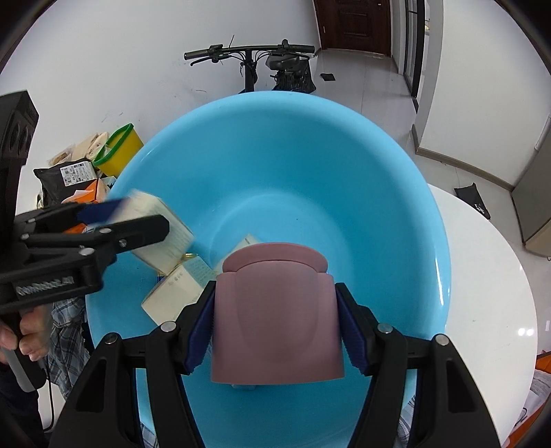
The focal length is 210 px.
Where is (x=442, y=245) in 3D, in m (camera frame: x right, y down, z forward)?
(0.089, 0.008, 0.086)

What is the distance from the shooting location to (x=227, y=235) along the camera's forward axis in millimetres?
249

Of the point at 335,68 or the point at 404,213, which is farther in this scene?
the point at 335,68

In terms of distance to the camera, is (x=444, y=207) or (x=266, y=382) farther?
(x=444, y=207)

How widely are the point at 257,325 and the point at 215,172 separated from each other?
185 millimetres

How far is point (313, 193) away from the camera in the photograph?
0.21m

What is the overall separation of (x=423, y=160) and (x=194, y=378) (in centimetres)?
166.1

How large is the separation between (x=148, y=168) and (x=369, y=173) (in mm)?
210

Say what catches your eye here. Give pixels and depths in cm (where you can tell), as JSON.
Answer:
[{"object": "brown door", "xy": [354, 26]}, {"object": "mauve container", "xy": [275, 324], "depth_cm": 8.4}, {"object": "boxes", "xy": [179, 289], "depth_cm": 15.2}, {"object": "counter", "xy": [488, 275]}]

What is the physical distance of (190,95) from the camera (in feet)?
2.93

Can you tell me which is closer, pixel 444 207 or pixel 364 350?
pixel 364 350

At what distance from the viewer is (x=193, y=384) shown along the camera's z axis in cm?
15.7

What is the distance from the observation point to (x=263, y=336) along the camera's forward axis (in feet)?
0.27

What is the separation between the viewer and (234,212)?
0.26 metres

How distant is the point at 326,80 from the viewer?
193.4 cm

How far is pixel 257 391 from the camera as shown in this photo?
154 mm

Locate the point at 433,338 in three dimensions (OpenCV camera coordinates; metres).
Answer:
(0.068, 0.046, 0.062)

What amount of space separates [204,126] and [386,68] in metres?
3.25
